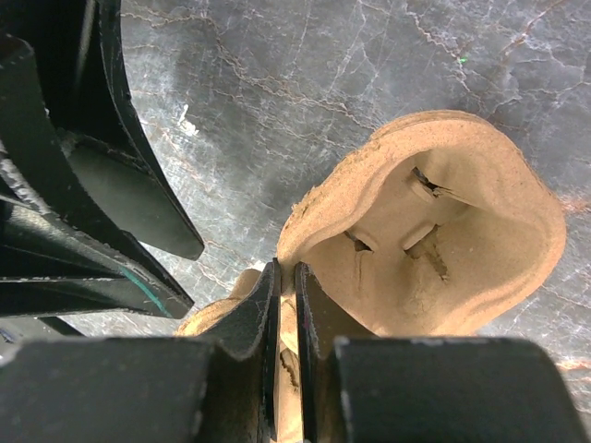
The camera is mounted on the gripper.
What depth does the camera see the surface at (193,272) at?
27.5 centimeters.
How far back from the lens is the surface at (422,187)?
16.6 centimeters.
Which is the far one, the surface at (391,238) or the surface at (521,317)?
The surface at (521,317).
What is the distance between the camera and the surface at (163,65)?
20.3 centimeters.
Give me the depth of the surface at (472,207).
16.4 centimeters.
